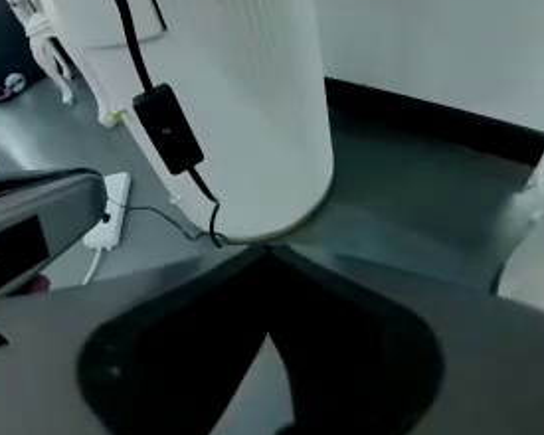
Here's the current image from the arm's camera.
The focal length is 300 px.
How far does the camera sit from the spot at (28, 103), in centimeters?
Answer:
129.4
Which one is deeper in the image, the spot at (398, 161) or the spot at (533, 54)?
Answer:
spot at (398, 161)
Is it the case that the spot at (88, 91) lies farther from the camera than the spot at (434, 250)? Yes or no?
Answer:
Yes.
